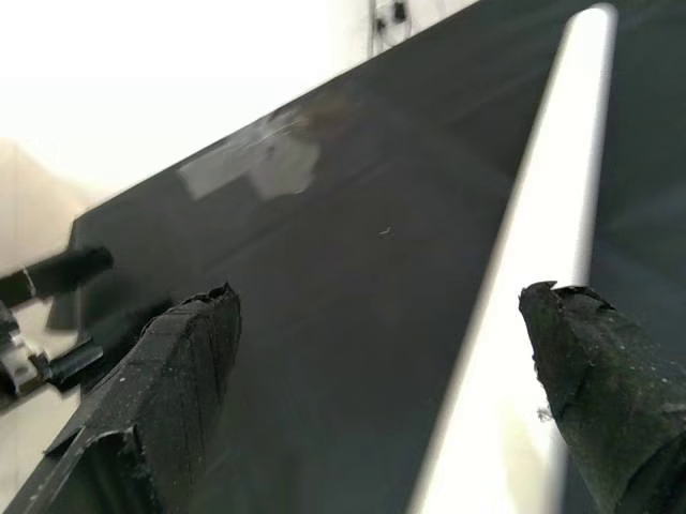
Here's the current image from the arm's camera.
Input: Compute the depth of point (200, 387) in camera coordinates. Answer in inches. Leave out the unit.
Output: 3.1
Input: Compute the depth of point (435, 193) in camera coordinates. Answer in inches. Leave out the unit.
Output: 11.0
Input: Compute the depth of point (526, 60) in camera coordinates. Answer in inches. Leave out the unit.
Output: 13.3
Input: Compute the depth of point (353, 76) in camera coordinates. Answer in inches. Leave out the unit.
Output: 16.4
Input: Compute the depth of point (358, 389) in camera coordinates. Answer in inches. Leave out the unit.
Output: 8.1
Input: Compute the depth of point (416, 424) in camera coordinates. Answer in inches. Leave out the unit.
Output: 7.4
